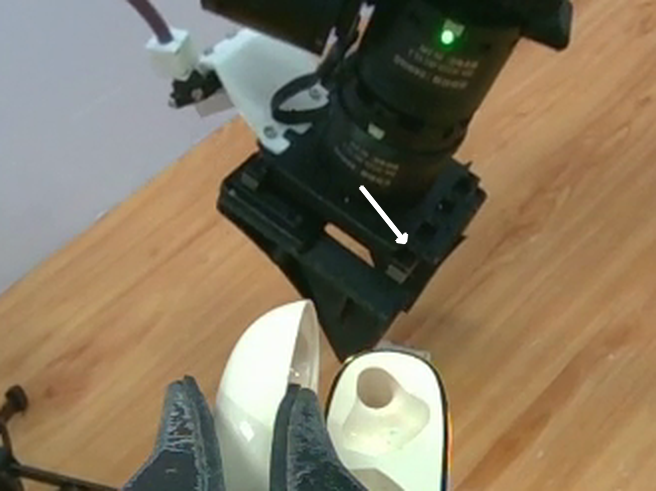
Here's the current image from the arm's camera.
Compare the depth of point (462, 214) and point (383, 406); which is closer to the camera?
Point (383, 406)

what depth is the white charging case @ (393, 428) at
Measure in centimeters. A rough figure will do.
15 cm

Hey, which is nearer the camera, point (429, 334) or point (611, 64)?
Point (429, 334)

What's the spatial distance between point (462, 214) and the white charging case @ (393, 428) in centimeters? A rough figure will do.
27 cm

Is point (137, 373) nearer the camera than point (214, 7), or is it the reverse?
Point (214, 7)

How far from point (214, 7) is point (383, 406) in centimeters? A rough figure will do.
22 cm

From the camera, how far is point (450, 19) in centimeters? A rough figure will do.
32 cm

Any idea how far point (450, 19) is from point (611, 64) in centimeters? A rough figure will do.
39 cm

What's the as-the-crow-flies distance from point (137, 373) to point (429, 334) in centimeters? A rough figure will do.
19 cm

